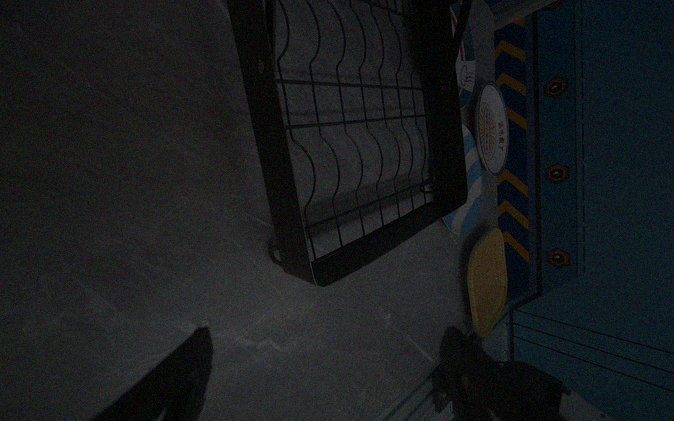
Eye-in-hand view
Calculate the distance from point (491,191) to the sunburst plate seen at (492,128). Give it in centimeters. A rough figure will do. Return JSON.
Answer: {"result_cm": 14}
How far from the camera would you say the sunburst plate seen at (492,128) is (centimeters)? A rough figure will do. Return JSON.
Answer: {"result_cm": 58}
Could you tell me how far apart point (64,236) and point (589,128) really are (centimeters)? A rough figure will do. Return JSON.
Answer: {"result_cm": 87}
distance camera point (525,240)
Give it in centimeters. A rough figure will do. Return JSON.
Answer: {"result_cm": 64}
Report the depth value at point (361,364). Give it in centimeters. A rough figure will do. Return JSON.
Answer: {"result_cm": 31}
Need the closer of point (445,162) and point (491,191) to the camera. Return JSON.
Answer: {"result": "point (445,162)"}
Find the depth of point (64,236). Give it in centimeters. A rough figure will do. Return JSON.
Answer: {"result_cm": 15}
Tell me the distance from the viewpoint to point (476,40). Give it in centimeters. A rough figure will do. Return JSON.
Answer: {"result_cm": 54}
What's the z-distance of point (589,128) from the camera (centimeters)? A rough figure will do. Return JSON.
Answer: {"result_cm": 54}
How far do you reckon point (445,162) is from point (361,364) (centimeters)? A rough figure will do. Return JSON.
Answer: {"result_cm": 29}
